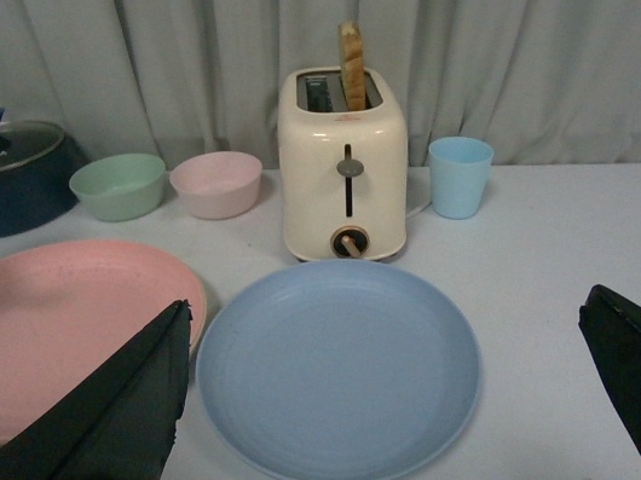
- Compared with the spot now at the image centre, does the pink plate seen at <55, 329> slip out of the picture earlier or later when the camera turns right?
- earlier
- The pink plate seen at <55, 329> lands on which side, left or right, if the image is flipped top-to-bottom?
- left
